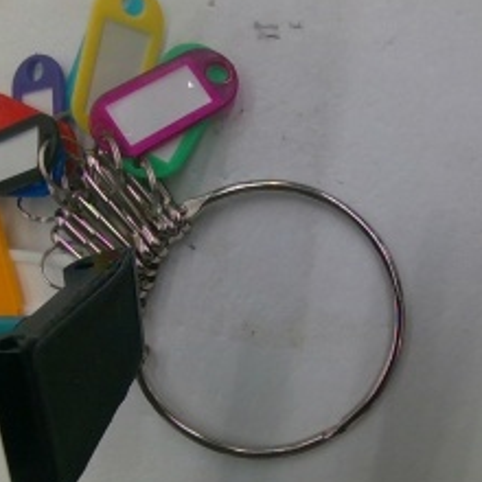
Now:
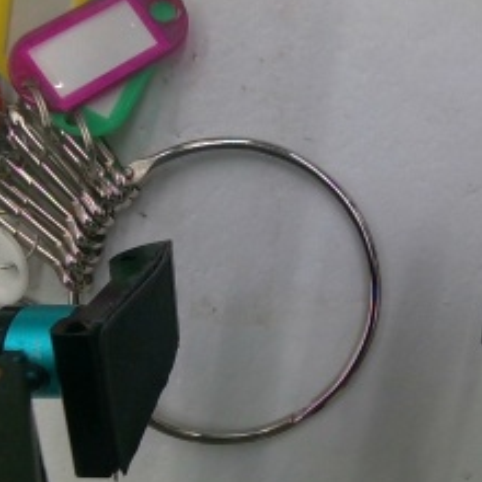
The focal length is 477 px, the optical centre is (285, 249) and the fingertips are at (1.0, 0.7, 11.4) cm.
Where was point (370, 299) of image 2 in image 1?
[395, 325]
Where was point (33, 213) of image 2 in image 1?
[99, 244]
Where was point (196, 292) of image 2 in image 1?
[237, 317]
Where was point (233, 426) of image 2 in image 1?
[270, 441]
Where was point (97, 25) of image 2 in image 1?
[162, 86]
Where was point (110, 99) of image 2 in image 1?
[171, 147]
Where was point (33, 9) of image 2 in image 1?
[111, 73]
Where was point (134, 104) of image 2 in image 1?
[190, 151]
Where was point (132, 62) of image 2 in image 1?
[190, 116]
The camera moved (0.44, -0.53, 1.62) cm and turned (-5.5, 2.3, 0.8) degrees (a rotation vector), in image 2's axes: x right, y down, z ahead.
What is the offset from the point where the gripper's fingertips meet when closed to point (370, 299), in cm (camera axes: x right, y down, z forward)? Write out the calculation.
Same point in image 1: (395, 325)
Lens distortion: small
With the camera's turn undone = (395, 325) rotated by (5.5, -2.3, -0.8) degrees = (375, 277)
Parallax in y = 277 - 299 = -22 px
Pixels from centre = 277 - 249 = 28 px
Depth = (focal length * move down - pixels from centre * move ahead) / parallax = (477 * (-0.53) - 28 * 1.62) / (-22) = (-252.81 - 45.36) / (-22) = -298.17 / (-22) = 13.6 cm
Right of the camera = (x - centre x) * depth / focal length = (370 - 285) * 13.6 / 477 = 2.4 cm
Down from the camera = (y - centre y) * depth / focal length = (299 - 249) * 13.6 / 477 = 1.4 cm
From the fingertips = (right, down, depth) - fingertips = (2.4, 1.4, 13.6) - (1.0, 0.7, 11.4) = (1.4, 0.7, 2.2) cm
If I closed now, would that point be between the fingertips? no
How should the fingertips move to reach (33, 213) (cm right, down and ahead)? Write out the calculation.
Same point in image 1: (99, 244)
Lens distortion: small
With the camera's turn undone = (99, 244) rotated by (5.5, -2.3, -0.8) degrees = (75, 200)
Parallax in x = 75 - 33 = 42 px
Pixels from centre = 75 - 285 = -210 px
Depth = (focal length * move right - pixels from centre * move ahead) / parallax = (477 * 0.44 - (-210) * 1.62) / 42 = (209.88 - (-340.2)) / 42 = 550.08 / 42 = 13.1 cm
Right of the camera = (x - centre x) * depth / focal length = (33 - 285) * 13.1 / 477 = -6.9 cm
Down from the camera = (y - centre y) * depth / focal length = (213 - 249) * 13.1 / 477 = -1.0 cm
From the fingertips = (right, down, depth) - fingertips = (-6.9, -1.0, 13.1) - (1.0, 0.7, 11.4) = (-7.9, -1.7, 1.7) cm
If I closed now, would that point be between the fingertips? no
